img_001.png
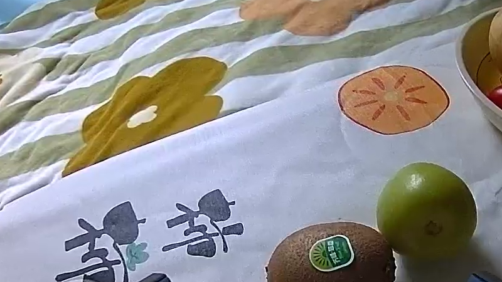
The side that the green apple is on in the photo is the right.
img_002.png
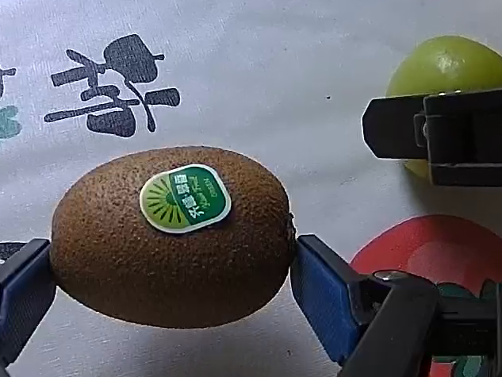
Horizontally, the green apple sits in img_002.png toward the right.
